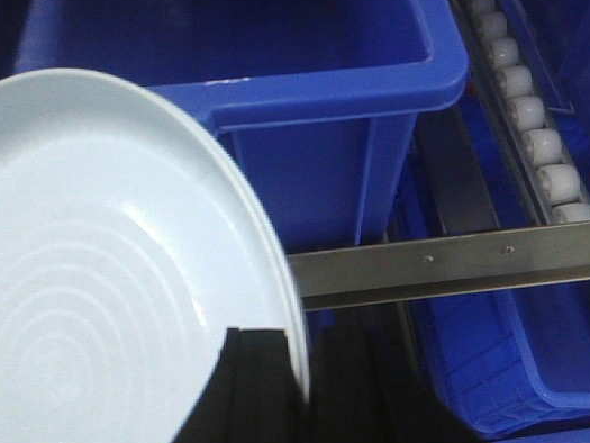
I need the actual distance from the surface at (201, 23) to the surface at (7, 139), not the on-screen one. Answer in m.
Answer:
0.408 m
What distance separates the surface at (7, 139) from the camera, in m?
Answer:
0.166 m
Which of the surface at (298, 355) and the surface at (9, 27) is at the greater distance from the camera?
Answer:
the surface at (9, 27)
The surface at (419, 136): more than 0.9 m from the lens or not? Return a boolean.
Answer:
false
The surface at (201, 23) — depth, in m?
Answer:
0.538 m
